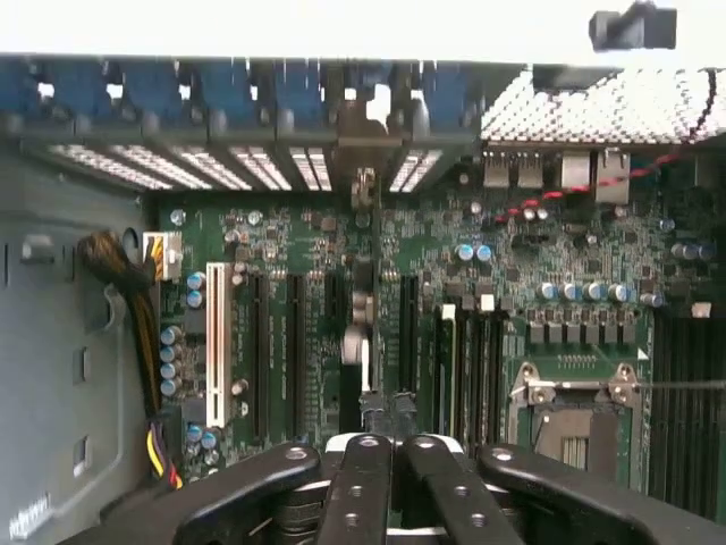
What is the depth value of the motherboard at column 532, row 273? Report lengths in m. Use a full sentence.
The distance from the camera to the motherboard at column 532, row 273 comes out to 0.247 meters.
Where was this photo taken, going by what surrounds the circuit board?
Inside an open computer case
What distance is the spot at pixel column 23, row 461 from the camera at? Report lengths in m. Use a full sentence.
The range from the camera to the spot at pixel column 23, row 461 is 0.153 meters.
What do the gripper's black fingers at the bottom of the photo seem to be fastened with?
They seem to be fastened with metal screws or pins.
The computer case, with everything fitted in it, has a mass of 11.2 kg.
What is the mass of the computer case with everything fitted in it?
The computer case with everything fitted in it has a mass of 11.2 kg.
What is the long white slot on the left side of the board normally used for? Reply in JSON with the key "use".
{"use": "plugging in an expansion card"}
